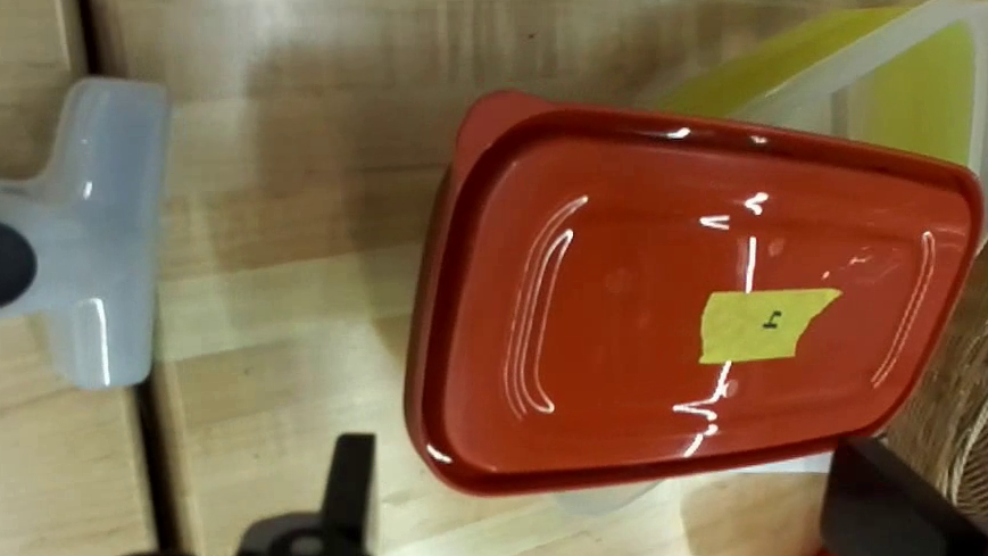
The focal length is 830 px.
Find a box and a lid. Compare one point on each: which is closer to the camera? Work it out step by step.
Box: at (922, 91), depth ≈ 34.0 cm
Lid: at (615, 304), depth ≈ 24.3 cm
Depths: 24.3 < 34.0
Answer: lid
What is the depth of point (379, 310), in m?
0.300
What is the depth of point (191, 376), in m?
0.275
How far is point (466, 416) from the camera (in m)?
0.238
